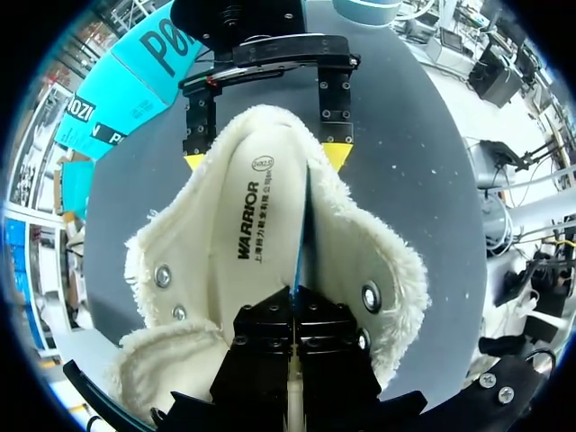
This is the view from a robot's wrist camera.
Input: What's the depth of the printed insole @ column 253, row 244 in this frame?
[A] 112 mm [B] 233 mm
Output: [A]
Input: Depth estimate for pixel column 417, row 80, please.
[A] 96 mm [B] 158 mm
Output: [B]
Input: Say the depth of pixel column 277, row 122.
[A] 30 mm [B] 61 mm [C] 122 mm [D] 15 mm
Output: [C]
